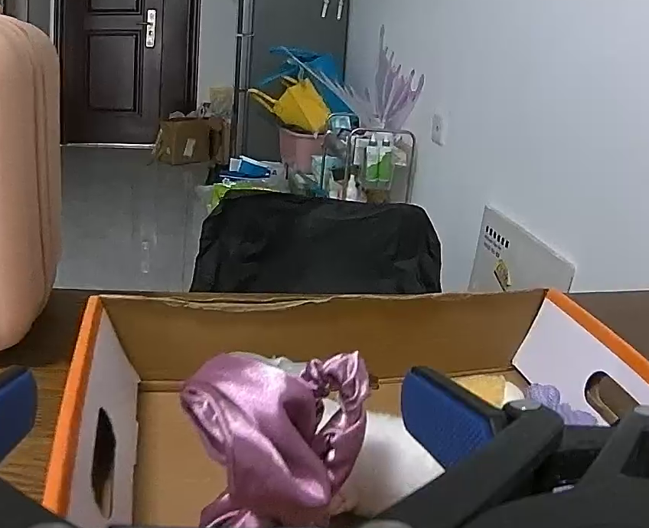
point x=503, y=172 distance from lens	4.8 ft
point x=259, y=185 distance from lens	8.8 ft
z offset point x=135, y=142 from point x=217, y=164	2.5 ft
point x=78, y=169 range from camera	12.1 ft
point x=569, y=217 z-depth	3.9 ft
